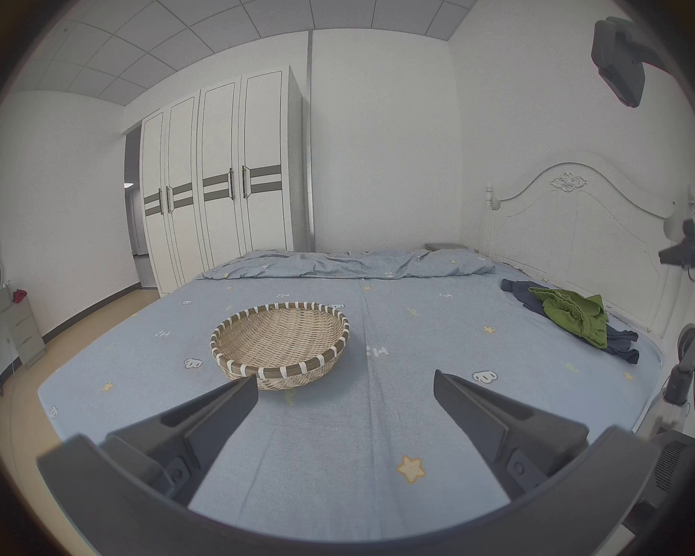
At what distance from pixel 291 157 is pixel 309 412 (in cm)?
155.7

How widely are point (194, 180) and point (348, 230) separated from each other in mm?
1465

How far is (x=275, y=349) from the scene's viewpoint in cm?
41.4

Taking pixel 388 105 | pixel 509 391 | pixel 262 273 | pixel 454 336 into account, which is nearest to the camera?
pixel 509 391

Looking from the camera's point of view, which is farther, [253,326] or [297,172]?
[297,172]

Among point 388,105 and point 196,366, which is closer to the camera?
point 196,366

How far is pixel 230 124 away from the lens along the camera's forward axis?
109.6cm

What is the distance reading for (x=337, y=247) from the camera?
6.352 ft

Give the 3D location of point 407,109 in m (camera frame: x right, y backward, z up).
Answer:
(0.602, -1.503, 1.679)

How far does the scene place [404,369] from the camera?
34.7 centimetres

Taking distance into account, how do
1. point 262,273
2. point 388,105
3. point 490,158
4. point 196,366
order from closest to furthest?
1. point 196,366
2. point 262,273
3. point 490,158
4. point 388,105

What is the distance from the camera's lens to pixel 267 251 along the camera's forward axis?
1206 millimetres

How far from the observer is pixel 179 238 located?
53.37 inches

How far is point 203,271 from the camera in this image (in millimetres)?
1459

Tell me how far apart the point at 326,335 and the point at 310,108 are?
2090 millimetres

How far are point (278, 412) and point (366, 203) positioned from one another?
183.4 centimetres

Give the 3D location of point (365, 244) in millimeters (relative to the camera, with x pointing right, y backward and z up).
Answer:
(184, -1923, 342)

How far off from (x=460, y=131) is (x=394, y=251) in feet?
5.57

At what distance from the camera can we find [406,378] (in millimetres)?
324

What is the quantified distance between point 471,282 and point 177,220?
217.1cm

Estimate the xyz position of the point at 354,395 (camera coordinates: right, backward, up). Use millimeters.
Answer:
(12, -293, -198)

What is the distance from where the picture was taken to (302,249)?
1712 millimetres

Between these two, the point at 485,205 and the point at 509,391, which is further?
the point at 485,205
